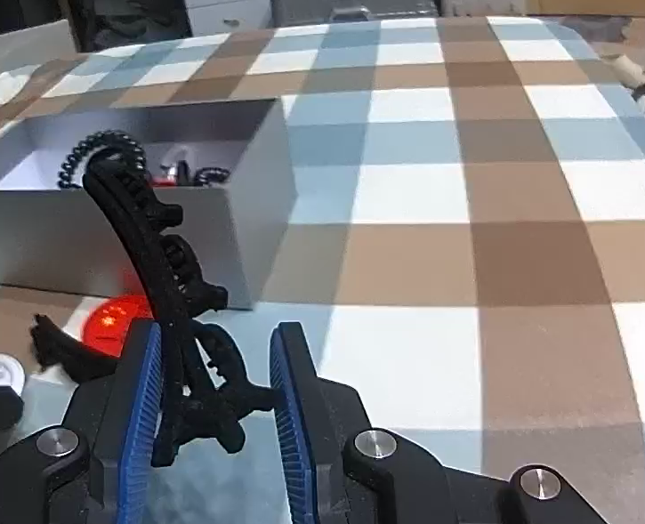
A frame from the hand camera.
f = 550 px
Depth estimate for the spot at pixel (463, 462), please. 17.6 cm
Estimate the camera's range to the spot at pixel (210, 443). 19.1 cm
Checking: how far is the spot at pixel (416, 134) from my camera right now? 36.4 cm
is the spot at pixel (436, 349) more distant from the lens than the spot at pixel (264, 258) nope
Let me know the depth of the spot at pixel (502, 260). 25.5 cm
